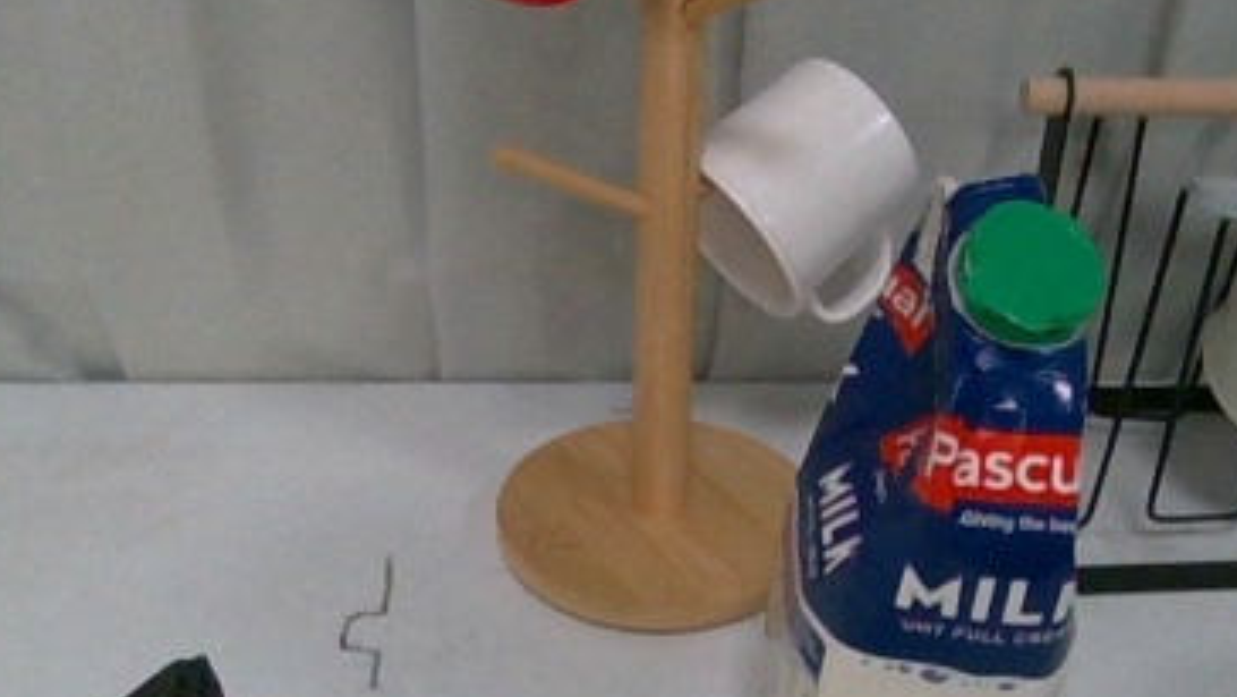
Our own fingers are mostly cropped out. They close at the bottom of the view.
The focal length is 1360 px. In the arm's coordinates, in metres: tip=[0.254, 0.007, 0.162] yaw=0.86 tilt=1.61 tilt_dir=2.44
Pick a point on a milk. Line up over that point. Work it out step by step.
Milk: pixel (936, 576)
Spot straight below the gripper: below the picture
Offset right in the picture ~ 0.061 m
Offset up in the picture ~ 0.166 m
Picture right, in the arm's axes = (cos(yaw), sin(yaw)) = (cos(0.86), sin(0.86)) = (0.652, 0.758)
Picture up, in the arm's axes = (-sin(yaw), cos(yaw)) = (-0.758, 0.652)
Move = offset right * picture right + offset up * picture up = 0.061 * (0.652, 0.758) + 0.166 * (-0.758, 0.652) = (-0.086, 0.154) m
New position = tip + move = (0.254, 0.007) + (-0.086, 0.154) = (0.168, 0.161) m
Length of the move = sqrt((-0.086)**2 + 0.154**2) = 0.176 m
Lined up already (within 0.02 m)? 0.176 >= 0.02, so no
